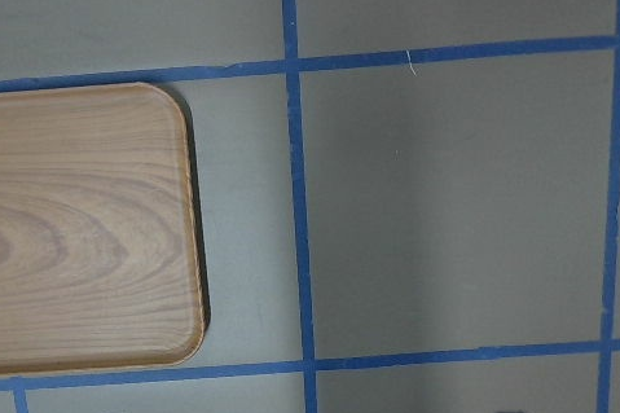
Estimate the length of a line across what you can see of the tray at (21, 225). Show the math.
Physical span ≈ 22.5 cm
Edges: (10, 93), (26, 371)
Span in pixels = sqrt((26 - 10)^2 + (371 - 93)^2) = 278 px
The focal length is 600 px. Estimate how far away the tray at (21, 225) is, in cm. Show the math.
Depth = focal length * physical span / span in pixels = 600 * 22.5 / 278 = 48.6 cm
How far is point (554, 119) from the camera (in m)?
0.449
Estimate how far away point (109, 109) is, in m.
0.449
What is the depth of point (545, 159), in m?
0.455
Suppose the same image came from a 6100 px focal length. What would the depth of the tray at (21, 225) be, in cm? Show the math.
Depth = focal length * physical span / span in pixels = 6100 * 22.5 / 278 = 493.7 cm
